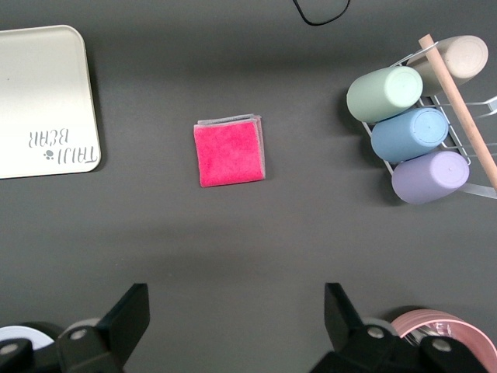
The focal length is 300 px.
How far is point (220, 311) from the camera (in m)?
0.62
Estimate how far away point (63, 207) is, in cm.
60.2
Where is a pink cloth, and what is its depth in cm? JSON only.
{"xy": [230, 147], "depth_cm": 54.7}
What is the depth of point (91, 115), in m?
0.57
